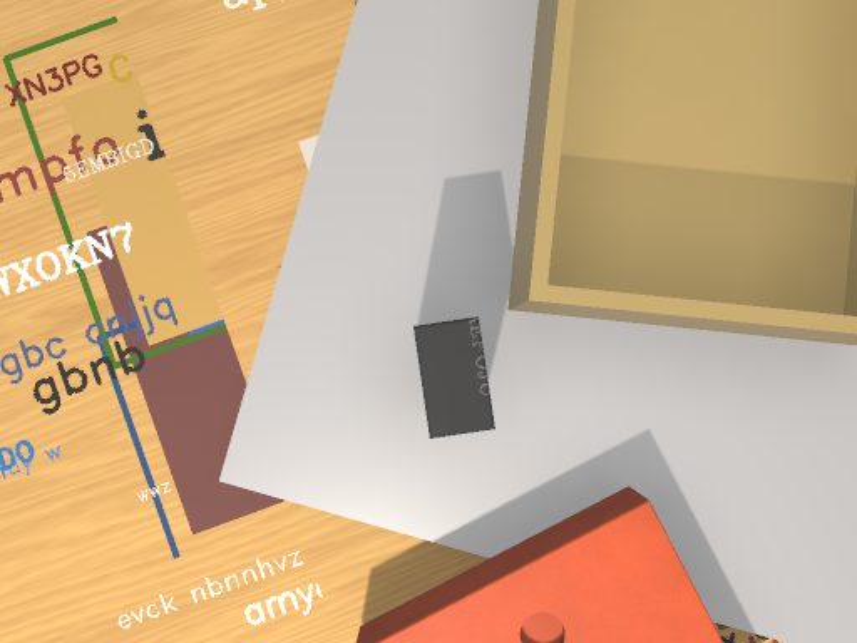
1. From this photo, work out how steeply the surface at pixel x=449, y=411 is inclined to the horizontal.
0 degrees
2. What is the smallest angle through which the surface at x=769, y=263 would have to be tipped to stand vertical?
90 degrees
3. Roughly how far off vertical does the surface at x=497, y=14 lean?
90 degrees
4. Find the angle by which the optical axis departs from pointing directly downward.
2 degrees
